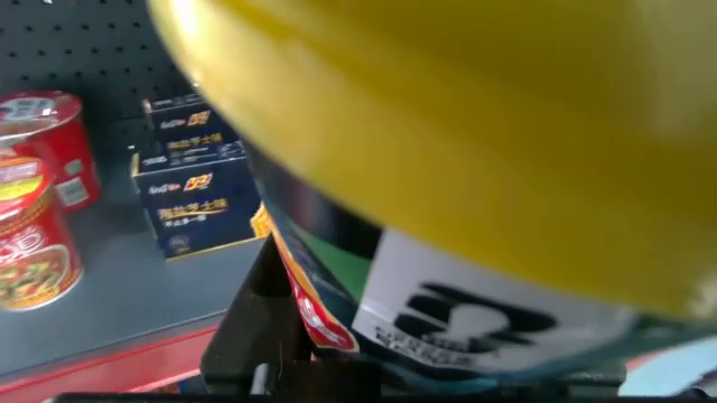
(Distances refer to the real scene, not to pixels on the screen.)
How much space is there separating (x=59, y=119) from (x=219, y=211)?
0.578 feet

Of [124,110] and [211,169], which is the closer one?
[211,169]

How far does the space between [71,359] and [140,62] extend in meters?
0.320

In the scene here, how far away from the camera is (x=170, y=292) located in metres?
0.325

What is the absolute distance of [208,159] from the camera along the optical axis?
1.003ft

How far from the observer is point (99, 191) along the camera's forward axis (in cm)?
39.9

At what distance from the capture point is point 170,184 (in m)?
0.299

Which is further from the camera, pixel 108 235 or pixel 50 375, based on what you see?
pixel 108 235

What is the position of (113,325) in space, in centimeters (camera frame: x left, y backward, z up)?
(19.6, -29.6, -9.7)

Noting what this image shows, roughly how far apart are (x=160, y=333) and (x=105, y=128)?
0.942 ft

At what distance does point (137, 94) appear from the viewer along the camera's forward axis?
17.31 inches

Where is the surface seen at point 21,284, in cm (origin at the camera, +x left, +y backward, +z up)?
(25.5, -27.9, -6.0)

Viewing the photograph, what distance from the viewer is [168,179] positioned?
0.296m

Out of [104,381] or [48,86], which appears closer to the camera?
[104,381]

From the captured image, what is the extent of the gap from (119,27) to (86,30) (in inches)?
1.20

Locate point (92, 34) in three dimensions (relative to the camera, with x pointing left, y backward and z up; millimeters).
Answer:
(279, -387, 183)

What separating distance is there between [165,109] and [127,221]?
0.122m

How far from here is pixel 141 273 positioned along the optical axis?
33.5 cm

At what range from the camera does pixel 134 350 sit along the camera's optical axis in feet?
0.929

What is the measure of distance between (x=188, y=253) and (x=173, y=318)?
6.8cm

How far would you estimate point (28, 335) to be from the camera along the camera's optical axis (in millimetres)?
282
